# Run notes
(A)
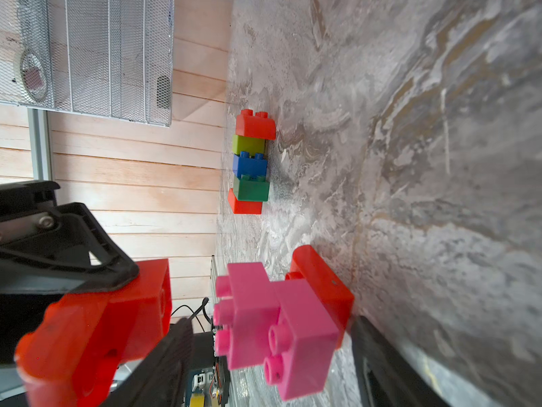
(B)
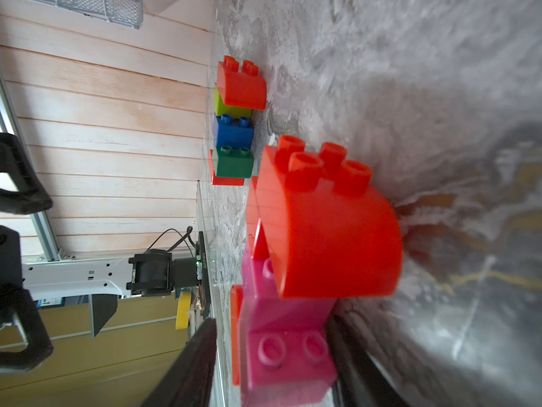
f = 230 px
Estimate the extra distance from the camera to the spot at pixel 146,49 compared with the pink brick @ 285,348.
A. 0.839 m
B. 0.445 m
B
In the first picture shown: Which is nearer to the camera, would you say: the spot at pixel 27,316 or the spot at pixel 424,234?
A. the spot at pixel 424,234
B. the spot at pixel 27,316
A
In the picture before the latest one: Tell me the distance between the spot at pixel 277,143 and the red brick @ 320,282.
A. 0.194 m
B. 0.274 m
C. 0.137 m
C
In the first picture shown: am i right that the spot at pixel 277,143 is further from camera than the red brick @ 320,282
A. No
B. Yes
B
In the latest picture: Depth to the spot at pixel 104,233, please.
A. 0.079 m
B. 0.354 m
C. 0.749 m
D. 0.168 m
C
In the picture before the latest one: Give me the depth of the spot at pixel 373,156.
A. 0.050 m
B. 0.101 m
B
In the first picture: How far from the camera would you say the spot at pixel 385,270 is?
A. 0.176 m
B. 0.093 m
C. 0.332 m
B
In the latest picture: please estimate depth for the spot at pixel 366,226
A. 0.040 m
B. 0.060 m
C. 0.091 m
B
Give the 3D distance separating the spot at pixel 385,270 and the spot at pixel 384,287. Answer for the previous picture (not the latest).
0.006 m.
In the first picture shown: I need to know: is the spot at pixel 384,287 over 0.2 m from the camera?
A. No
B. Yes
A
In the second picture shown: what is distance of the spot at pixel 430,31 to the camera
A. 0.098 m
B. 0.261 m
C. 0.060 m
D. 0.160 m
C
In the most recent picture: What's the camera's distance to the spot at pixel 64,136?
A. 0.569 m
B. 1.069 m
A
